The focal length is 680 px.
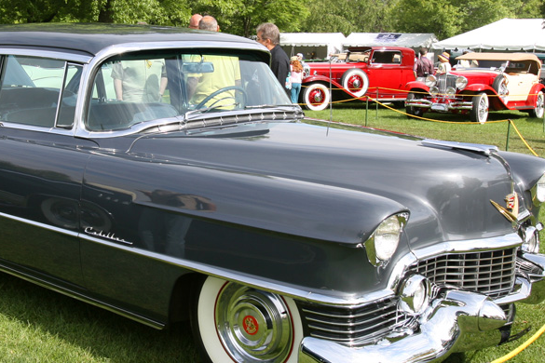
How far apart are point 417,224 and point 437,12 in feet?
209

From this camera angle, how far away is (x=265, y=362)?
316 cm

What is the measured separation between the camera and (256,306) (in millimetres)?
3071

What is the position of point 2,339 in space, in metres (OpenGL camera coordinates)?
(-1.52, -0.89, -3.76)

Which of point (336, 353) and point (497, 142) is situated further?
point (497, 142)

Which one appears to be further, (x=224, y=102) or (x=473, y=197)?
(x=224, y=102)

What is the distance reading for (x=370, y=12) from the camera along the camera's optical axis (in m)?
68.6

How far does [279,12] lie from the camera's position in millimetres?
47447

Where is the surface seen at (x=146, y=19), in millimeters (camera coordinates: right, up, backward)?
(-4297, 5570, -22618)

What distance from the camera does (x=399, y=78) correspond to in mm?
20823

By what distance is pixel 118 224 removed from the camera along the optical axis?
10.9 ft

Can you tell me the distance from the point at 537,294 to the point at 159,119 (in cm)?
217

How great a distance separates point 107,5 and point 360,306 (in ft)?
70.7

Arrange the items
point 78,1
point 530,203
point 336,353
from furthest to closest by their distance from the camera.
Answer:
point 78,1 > point 530,203 > point 336,353

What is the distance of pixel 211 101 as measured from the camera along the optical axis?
13.2ft

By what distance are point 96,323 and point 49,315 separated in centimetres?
32

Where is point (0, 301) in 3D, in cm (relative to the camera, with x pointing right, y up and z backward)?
(-176, -78, -431)

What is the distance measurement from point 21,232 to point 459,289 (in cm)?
234

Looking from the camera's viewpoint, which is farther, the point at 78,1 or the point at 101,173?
the point at 78,1

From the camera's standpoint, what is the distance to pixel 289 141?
144 inches

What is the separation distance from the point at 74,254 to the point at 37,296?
1.08 meters

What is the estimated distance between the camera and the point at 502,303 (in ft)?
11.1

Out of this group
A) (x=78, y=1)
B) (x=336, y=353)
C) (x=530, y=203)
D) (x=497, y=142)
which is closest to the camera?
(x=336, y=353)
